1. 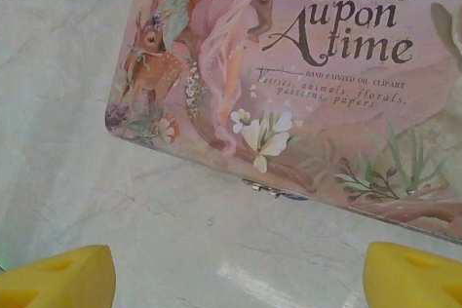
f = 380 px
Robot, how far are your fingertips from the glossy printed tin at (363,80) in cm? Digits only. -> 11.3
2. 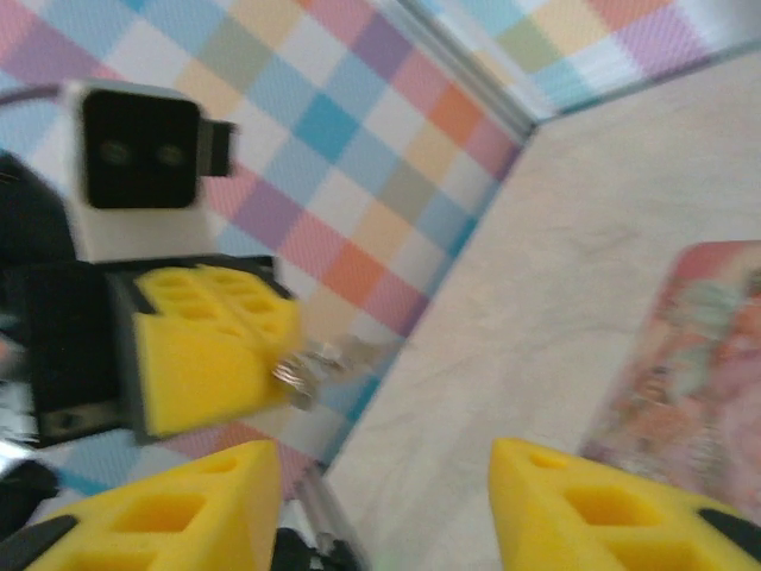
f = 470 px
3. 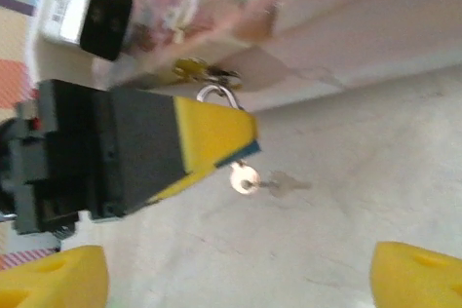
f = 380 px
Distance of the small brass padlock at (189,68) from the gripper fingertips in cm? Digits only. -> 11.4
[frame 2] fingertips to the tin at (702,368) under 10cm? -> No
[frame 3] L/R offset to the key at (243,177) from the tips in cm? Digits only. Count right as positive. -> 0.4
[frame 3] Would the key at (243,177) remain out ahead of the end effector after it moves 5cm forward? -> Yes
